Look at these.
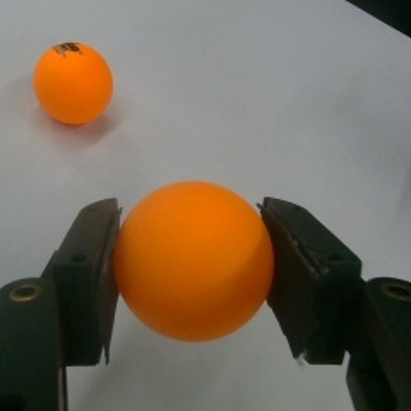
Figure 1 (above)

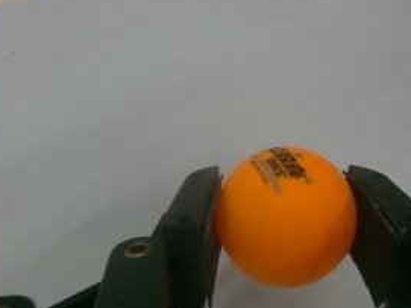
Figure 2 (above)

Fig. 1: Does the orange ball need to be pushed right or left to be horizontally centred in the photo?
right

